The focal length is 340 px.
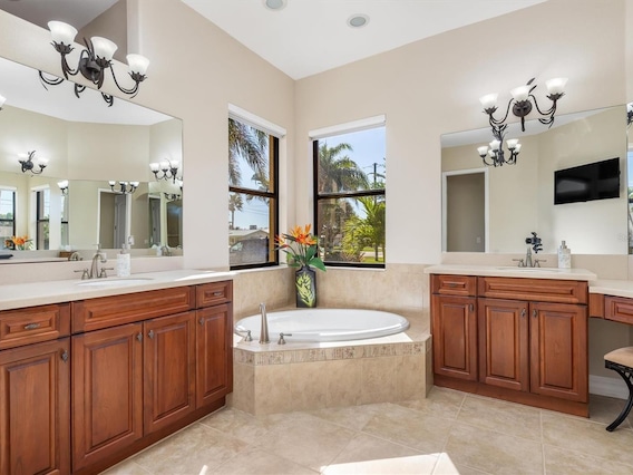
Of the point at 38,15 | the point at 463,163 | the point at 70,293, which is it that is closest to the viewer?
the point at 70,293

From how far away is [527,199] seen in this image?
2909 millimetres

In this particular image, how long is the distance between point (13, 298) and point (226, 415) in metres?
1.49

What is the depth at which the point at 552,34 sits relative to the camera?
9.03 ft

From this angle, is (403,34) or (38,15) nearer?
(38,15)

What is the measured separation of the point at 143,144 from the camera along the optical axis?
239cm

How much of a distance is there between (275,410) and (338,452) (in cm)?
56

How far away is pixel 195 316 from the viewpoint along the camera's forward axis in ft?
6.92

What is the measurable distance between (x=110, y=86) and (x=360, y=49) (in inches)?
90.1

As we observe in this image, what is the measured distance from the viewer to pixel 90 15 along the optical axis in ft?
8.00

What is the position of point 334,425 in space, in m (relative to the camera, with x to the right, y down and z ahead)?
(0.11, 1.19, 2.18)

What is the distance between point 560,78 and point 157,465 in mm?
3649

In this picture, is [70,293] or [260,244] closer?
[70,293]

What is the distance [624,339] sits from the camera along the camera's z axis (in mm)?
2609

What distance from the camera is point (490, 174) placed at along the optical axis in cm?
303

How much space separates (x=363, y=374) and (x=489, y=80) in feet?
8.56

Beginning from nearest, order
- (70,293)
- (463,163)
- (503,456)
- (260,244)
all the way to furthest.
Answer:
1. (70,293)
2. (503,456)
3. (463,163)
4. (260,244)

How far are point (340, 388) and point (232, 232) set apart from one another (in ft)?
5.62

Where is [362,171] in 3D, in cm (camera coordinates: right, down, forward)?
(49, -72, 374)

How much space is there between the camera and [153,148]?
96.3 inches

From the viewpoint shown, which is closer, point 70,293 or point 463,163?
point 70,293

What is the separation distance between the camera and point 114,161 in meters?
2.27

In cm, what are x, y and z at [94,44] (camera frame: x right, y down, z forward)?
(-130, -113, 195)
